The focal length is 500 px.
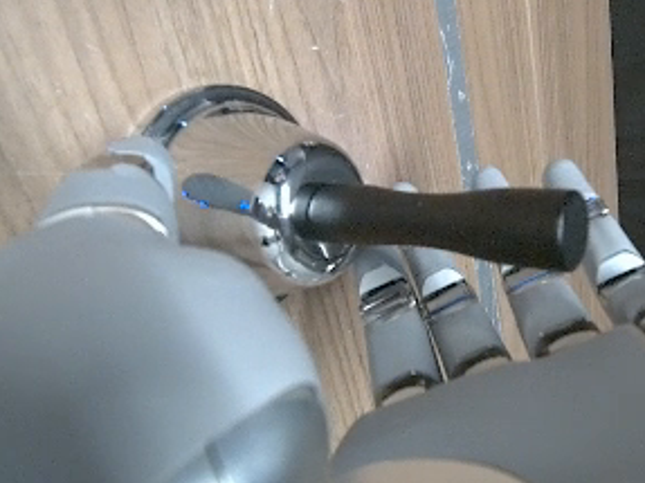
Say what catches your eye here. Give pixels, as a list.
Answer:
- slim black handle (441,221)

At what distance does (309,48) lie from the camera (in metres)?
0.203

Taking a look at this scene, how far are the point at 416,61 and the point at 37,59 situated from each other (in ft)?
0.533

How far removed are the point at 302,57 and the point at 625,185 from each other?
41.2 cm

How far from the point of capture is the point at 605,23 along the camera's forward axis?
16.36 inches

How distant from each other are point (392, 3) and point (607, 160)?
32.8 centimetres

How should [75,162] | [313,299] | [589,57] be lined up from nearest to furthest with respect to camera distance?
[75,162]
[313,299]
[589,57]

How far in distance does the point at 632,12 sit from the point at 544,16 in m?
0.146

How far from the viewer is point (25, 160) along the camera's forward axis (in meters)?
0.147

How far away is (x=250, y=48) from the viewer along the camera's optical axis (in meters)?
0.187

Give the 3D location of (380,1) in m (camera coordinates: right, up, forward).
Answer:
(0.028, 0.102, 0.227)

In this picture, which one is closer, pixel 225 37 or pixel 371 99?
pixel 225 37

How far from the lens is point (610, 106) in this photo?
0.442 meters

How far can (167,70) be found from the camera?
169mm

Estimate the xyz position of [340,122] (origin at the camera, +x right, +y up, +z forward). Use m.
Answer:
(0.010, 0.047, 0.217)

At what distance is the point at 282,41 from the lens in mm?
194

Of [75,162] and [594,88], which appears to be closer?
[75,162]

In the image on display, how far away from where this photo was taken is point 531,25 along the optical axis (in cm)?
32.5
